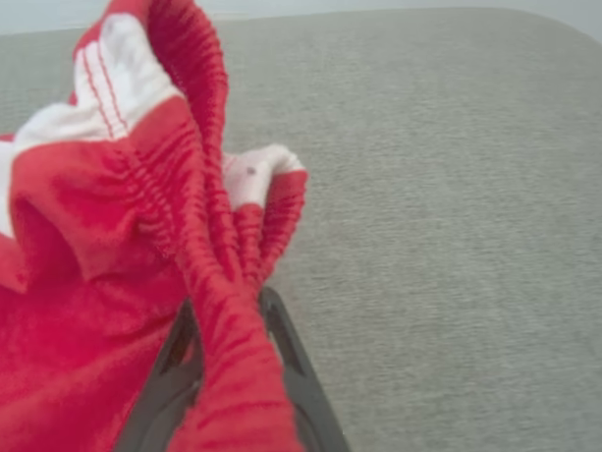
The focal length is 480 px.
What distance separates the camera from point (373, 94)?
257 mm

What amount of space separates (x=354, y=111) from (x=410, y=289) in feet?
0.357

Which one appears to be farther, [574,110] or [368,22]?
[368,22]

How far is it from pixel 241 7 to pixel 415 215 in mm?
365

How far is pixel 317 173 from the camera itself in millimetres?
207

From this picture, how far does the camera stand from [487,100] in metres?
0.265

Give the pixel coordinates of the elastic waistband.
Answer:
(229, 450)

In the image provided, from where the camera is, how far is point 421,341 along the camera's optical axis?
0.504ft

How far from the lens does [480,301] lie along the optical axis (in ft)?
0.549

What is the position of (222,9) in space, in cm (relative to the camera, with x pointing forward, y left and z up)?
(47.8, 7.5, 20.4)

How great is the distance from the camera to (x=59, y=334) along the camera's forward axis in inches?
5.20

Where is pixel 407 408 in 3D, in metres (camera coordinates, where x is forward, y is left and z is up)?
(0.137, -0.031, -0.053)

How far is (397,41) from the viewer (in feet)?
1.025

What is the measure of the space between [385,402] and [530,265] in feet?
0.266

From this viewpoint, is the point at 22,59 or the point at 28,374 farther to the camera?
the point at 22,59

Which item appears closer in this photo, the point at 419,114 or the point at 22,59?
the point at 419,114

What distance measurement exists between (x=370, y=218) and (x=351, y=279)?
32 mm

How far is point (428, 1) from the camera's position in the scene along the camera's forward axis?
51.2 cm
